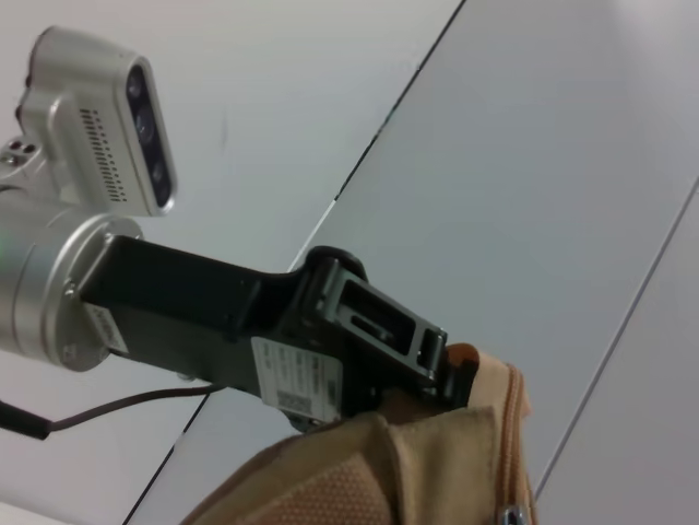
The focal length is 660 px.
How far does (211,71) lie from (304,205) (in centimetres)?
18.6

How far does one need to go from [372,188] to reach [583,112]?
244 millimetres

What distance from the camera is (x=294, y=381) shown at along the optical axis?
0.231 metres

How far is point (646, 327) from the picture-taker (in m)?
0.534

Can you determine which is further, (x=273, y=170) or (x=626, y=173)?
(x=273, y=170)

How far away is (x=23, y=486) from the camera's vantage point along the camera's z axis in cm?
66.6

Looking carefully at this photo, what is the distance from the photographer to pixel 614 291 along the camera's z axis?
56.1 cm

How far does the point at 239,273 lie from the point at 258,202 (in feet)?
1.772

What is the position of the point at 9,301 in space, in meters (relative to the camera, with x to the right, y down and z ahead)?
(-0.119, 0.013, 0.228)

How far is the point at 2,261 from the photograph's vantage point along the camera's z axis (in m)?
0.227

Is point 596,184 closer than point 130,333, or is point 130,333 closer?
point 130,333

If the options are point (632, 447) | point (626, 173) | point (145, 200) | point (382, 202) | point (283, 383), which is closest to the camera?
point (283, 383)

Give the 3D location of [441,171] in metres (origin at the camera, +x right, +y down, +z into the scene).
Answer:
(0.095, -0.103, 0.736)

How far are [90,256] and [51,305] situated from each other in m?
0.021

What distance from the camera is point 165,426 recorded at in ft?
2.446

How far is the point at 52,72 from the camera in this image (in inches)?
11.03

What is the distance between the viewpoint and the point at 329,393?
9.02 inches

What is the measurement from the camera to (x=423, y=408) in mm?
212

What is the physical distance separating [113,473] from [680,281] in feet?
1.948

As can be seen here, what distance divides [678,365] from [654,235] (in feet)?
0.382

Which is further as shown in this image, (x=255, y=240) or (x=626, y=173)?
(x=255, y=240)

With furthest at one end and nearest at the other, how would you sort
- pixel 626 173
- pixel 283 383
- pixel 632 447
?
pixel 626 173 → pixel 632 447 → pixel 283 383

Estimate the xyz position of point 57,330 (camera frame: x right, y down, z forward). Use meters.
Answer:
(-0.103, 0.023, 0.231)
